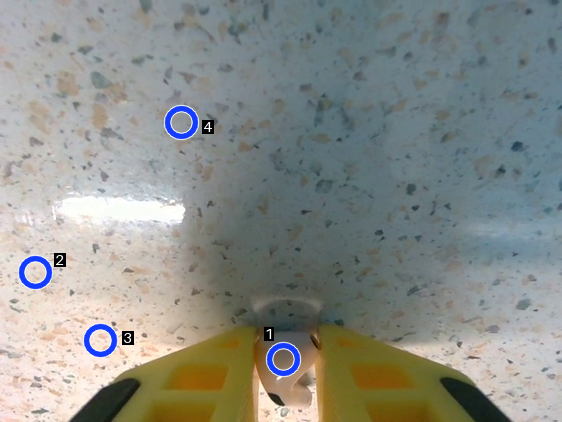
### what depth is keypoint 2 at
8.2 centimetres.

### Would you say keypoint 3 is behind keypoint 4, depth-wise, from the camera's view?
Yes.

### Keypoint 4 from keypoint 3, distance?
6.7 centimetres.

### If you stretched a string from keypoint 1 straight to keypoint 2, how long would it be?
6.4 centimetres.

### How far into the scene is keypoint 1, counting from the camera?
8.7 centimetres.

